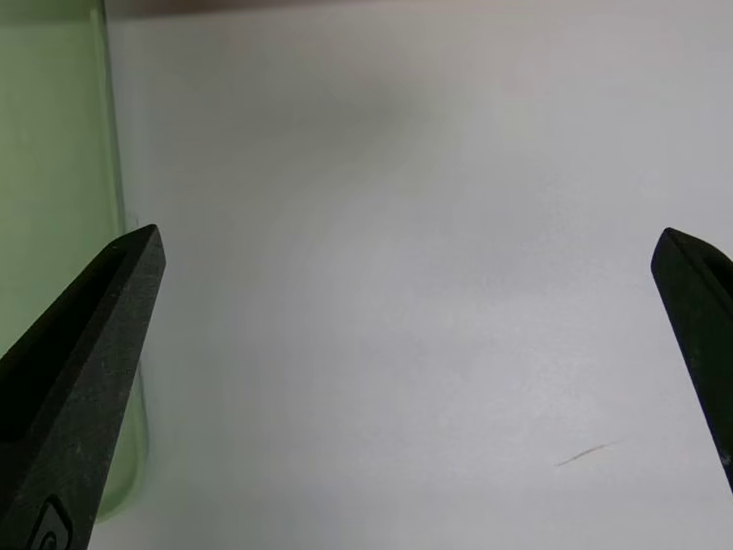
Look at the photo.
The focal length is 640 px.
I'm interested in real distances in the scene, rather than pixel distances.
Could you work out the distance between the spot at (564, 221) and the spot at (66, 196)? Answer: Estimated: 8.7 inches.
Less than 17 inches between the lens and the spot at (428, 251)? Answer yes or no. Answer: yes
Give me the depth of the spot at (274, 383). Answer: I'd estimate 11.5 inches.
what's the real distance the spot at (546, 446) to the spot at (428, 251) Answer: 4.1 inches
Estimate, in the real 3D scene, the distance from the spot at (274, 383) to the spot at (375, 344). Answer: They're about 2.0 inches apart.
